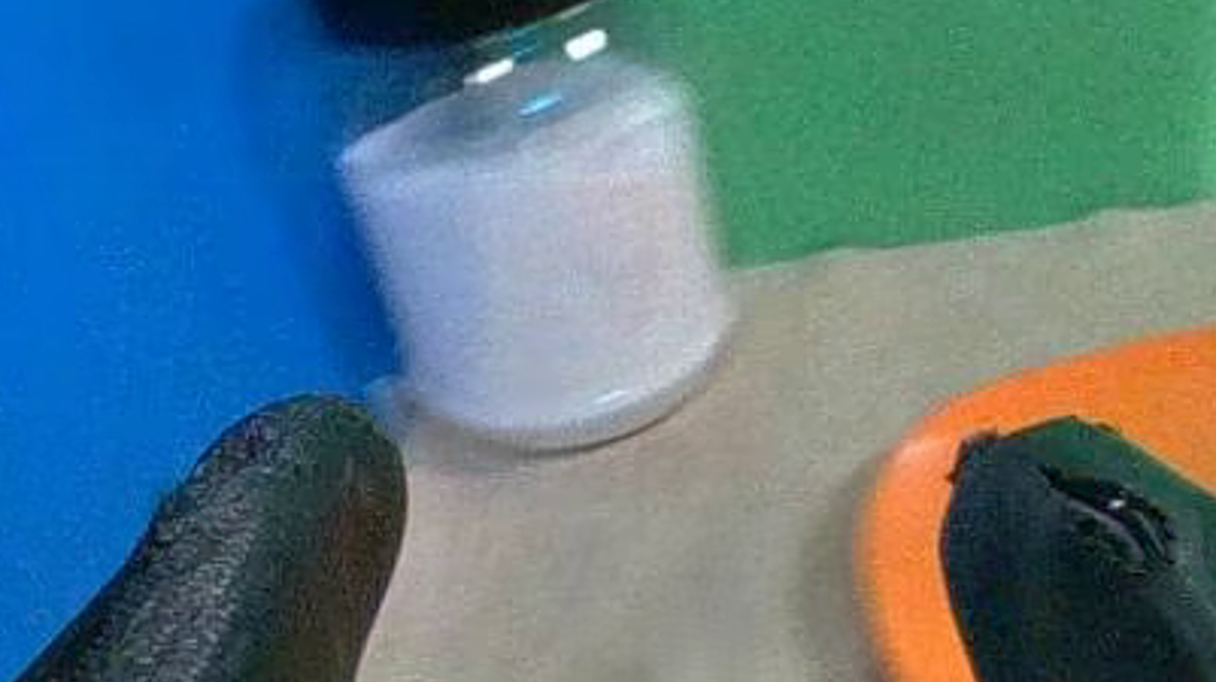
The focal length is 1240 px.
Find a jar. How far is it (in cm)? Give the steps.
Pixel: (523, 168)
Opposite edges: (354, 202), (696, 110)
Span in pixels = √((696 - 354)² + (202 - 110)²) = 354 px
True span ≈ 10.3 cm
Depth = focal length · true span / span in pixels = 1240 · 10.3 / 354 = 36.1 cm
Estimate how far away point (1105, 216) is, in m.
0.419
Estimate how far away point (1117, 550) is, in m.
0.077
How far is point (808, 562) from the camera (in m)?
0.312
